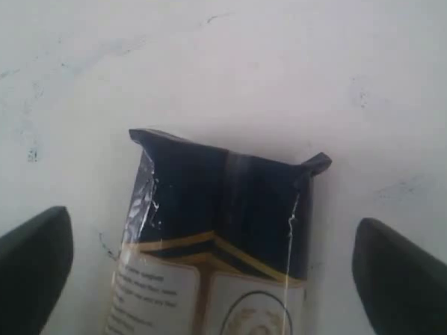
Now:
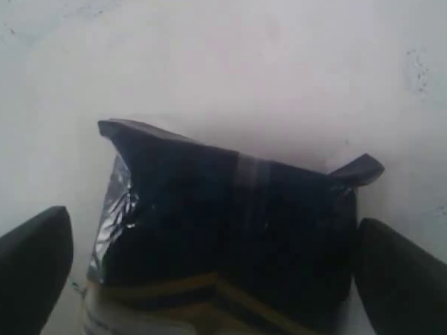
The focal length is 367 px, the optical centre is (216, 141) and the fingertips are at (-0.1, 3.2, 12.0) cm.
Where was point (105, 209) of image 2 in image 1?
[134, 192]
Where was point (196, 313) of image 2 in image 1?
[199, 260]
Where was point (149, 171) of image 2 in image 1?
[166, 163]
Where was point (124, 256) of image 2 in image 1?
[150, 223]
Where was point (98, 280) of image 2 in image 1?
[132, 240]
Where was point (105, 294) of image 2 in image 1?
[137, 249]
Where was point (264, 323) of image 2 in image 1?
[247, 267]
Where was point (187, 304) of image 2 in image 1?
[192, 253]
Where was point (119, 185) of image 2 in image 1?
[144, 174]
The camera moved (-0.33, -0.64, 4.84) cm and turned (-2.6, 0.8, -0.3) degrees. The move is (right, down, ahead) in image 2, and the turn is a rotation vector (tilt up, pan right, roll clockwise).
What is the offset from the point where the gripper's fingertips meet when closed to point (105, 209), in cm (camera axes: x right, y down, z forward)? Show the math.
In image 1: (134, 192)
Lens distortion: small
Corrected for the turn = (134, 192) rotated by (2.6, -0.8, 0.3) degrees = (129, 175)
Parallax in y = 175 - 209 = -34 px
Pixels from centre = 175 - 141 = 34 px
Depth = (focal length * move down - pixels from centre * move ahead) / parallax = (367 * (-0.64) - 34 * 4.84) / (-34) = (-234.88 - 164.56) / (-34) = -399.44 / (-34) = 11.7 cm
Right of the camera = (x - centre x) * depth / focal length = (105 - 216) * 11.7 / 367 = -3.5 cm
Down from the camera = (y - centre y) * depth / focal length = (209 - 141) * 11.7 / 367 = 2.2 cm
From the fingertips = (right, down, depth) - fingertips = (-3.5, 2.2, 11.7) - (-0.1, 3.2, 12.0) = (-3.4, -1.0, -0.3) cm
Between the fingers? maybe
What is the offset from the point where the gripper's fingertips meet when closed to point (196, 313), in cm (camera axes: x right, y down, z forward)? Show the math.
In image 1: (199, 260)
Lens distortion: small
Corrected for the turn = (199, 260) rotated by (2.6, -0.8, 0.3) degrees = (194, 242)
Parallax in y = 242 - 313 = -71 px
Pixels from centre = 242 - 141 = 101 px
Depth = (focal length * move down - pixels from centre * move ahead) / parallax = (367 * (-0.64) - 101 * 4.84) / (-71) = (-234.88 - 488.84) / (-71) = -723.72 / (-71) = 10.2 cm
Right of the camera = (x - centre x) * depth / focal length = (196 - 216) * 10.2 / 367 = -0.6 cm
Down from the camera = (y - centre y) * depth / focal length = (313 - 141) * 10.2 / 367 = 4.8 cm
From the fingertips = (right, down, depth) - fingertips = (-0.6, 4.8, 10.2) - (-0.1, 3.2, 12.0) = (-0.5, 1.6, -1.8) cm
Between the fingers? yes
